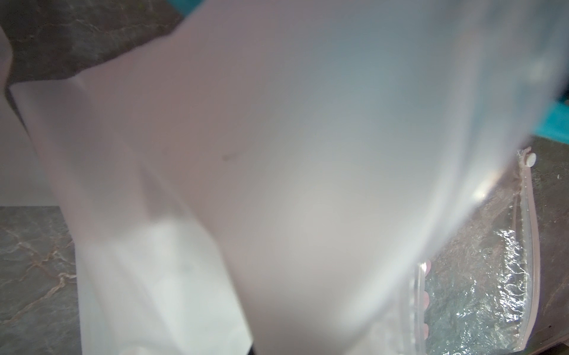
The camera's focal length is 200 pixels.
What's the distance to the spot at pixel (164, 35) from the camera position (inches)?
approximately 5.0 in

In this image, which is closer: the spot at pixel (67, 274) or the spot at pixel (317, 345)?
the spot at pixel (67, 274)

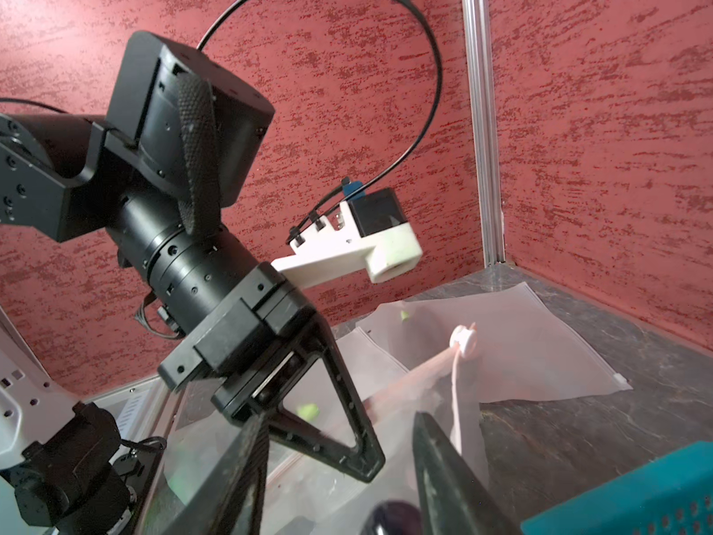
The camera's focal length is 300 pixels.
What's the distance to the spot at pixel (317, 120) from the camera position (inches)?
approximately 22.5 in

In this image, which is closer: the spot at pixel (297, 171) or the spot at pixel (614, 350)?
the spot at pixel (614, 350)

